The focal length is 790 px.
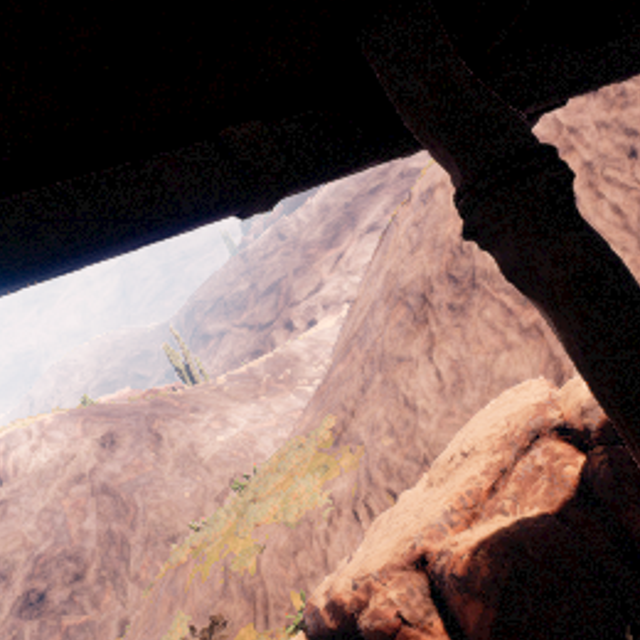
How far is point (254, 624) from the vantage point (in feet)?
45.6

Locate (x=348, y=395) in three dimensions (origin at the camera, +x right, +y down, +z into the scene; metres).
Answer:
(0.53, 1.73, 18.87)

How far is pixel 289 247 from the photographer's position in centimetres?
6263

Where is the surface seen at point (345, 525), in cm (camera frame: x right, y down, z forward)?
(36, 369, 1464)

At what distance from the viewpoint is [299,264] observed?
60928 millimetres

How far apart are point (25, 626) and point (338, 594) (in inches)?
958

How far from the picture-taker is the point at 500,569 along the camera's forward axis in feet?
19.3

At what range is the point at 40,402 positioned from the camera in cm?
7631

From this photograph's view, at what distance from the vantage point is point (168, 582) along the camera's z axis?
17.8 metres

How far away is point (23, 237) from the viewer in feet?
6.71

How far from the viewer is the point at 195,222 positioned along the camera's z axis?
2.42 m

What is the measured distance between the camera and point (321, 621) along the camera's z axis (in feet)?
22.3

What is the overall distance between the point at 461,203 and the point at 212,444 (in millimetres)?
33007

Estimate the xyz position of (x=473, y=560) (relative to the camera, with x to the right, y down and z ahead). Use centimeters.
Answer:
(106, 171, 595)

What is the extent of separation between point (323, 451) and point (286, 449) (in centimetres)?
276
